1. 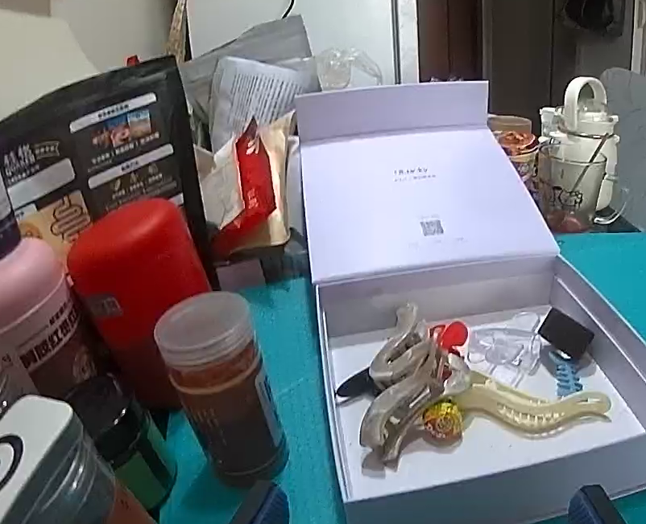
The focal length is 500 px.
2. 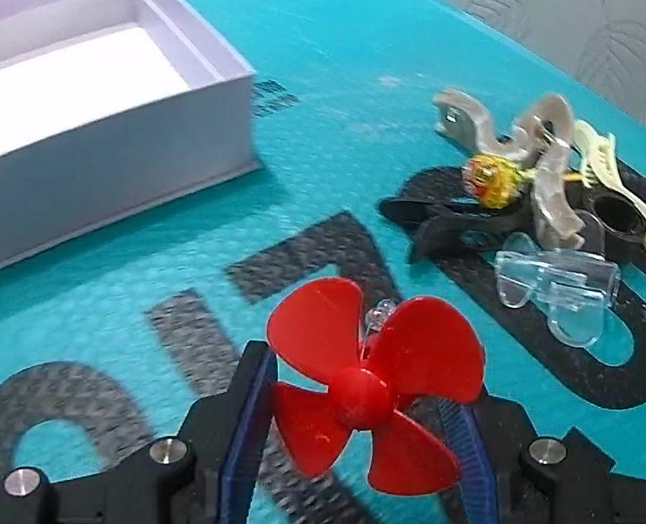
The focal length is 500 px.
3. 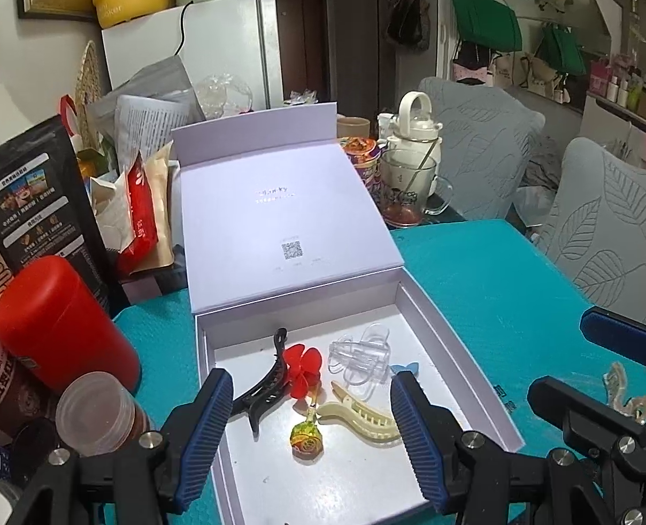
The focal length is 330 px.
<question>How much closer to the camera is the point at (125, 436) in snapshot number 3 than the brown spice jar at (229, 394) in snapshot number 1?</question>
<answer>11.8 cm</answer>
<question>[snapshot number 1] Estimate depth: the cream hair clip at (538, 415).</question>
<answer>about 30.1 cm</answer>
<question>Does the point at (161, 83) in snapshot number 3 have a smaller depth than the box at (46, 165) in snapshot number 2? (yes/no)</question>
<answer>no</answer>
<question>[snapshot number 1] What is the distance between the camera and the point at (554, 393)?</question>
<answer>about 32.7 cm</answer>
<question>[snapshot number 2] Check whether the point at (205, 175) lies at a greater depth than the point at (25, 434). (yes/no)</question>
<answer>yes</answer>
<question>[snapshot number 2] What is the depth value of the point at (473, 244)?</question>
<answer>about 23.5 cm</answer>
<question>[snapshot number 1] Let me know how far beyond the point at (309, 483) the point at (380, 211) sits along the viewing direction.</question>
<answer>about 16.3 cm</answer>
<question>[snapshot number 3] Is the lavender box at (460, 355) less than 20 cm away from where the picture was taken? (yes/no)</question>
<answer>no</answer>
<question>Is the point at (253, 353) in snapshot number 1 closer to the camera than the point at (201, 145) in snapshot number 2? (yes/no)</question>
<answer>no</answer>
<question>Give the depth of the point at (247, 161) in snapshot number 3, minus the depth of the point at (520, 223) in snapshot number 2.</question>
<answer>17.8 cm</answer>
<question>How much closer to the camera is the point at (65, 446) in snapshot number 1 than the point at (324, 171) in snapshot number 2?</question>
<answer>6.7 cm</answer>
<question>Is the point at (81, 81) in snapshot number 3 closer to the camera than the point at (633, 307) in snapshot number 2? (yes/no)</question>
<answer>no</answer>
